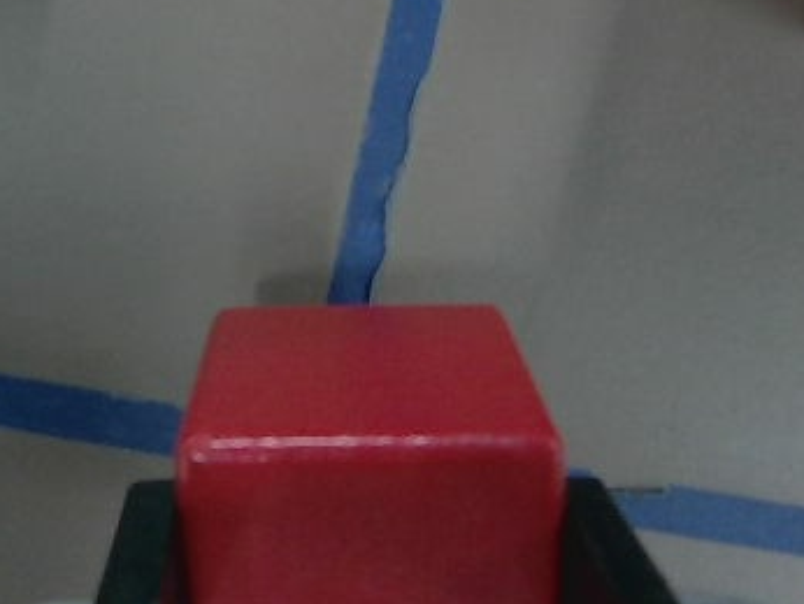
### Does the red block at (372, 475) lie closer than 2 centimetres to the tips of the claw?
no

